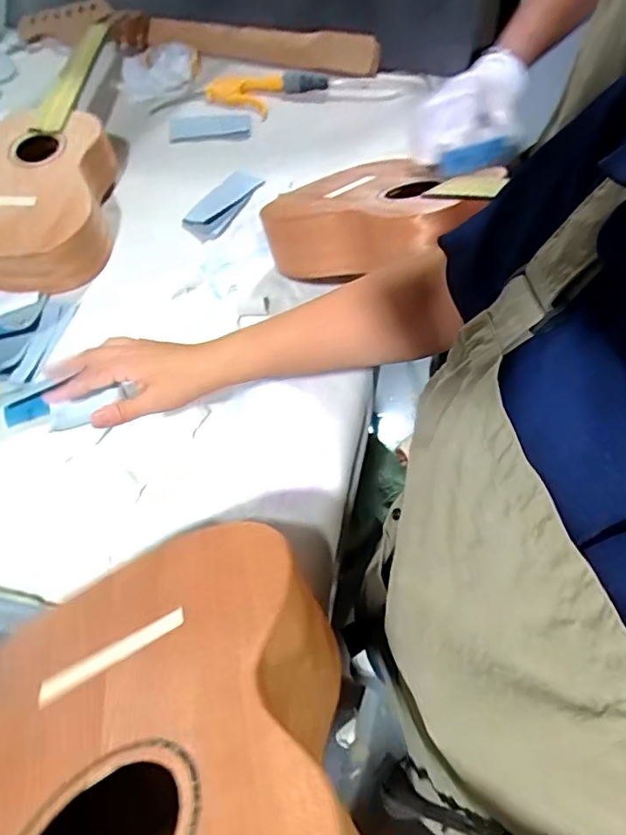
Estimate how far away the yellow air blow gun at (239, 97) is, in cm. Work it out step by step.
Opposite edges: (157, 103), (325, 90)
True size ≈ 25.7 cm
Size in the image = √((325 - 157)² + (103 - 90)²) = 169 px
Focal length ≈ 540 px
Distance = focal length · true size / size in the image = 540 · 25.7 / 169 = 82.1 cm
